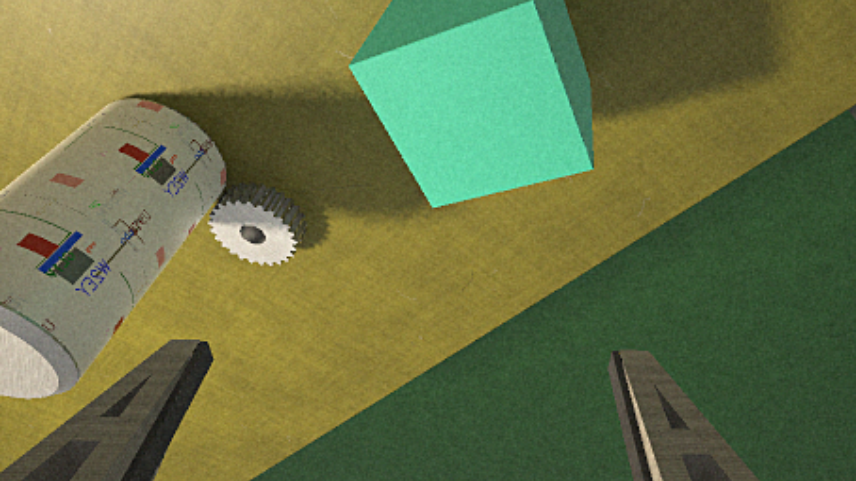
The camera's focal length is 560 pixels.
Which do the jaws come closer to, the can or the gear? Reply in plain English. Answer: The can is nearest.
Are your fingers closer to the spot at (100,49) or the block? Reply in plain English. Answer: The block is the nearer one.
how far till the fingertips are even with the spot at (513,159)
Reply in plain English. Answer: It's 0.103m.
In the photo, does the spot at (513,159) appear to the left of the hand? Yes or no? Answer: No
